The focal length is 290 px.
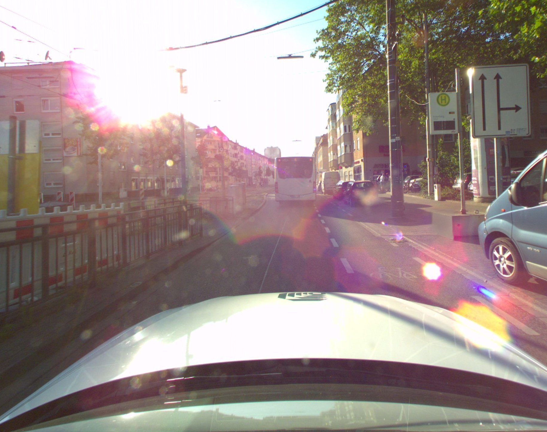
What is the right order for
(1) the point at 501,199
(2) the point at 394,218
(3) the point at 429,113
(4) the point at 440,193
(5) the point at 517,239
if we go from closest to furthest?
(5) the point at 517,239 < (1) the point at 501,199 < (3) the point at 429,113 < (2) the point at 394,218 < (4) the point at 440,193

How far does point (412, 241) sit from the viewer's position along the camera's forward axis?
6991 millimetres

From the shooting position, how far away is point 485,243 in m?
4.40

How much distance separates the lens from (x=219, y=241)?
7898 mm

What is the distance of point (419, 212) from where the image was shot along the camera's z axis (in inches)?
445

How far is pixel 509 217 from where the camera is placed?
3.79m

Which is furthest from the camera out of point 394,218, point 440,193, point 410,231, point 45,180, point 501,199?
point 45,180

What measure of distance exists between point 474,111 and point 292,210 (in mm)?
10552

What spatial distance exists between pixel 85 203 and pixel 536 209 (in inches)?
1457

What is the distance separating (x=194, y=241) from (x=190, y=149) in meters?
59.9

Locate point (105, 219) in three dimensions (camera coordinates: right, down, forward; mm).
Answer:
(-2577, 29, 4800)

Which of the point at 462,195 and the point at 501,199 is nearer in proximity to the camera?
the point at 501,199

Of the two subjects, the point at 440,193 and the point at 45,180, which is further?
the point at 45,180

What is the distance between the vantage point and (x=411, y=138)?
3188cm

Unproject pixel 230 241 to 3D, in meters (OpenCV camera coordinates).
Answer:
(-1.07, 0.63, 7.75)

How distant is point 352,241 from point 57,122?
37695mm

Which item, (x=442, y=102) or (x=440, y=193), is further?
(x=440, y=193)

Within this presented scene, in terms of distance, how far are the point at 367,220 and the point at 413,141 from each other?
26206mm

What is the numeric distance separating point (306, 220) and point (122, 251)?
7284 mm

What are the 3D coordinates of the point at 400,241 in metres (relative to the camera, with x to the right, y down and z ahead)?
(3.20, 0.62, 7.16)

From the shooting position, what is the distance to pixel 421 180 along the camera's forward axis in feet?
70.3

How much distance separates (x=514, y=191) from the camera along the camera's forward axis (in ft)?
11.5

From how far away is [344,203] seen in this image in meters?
19.2
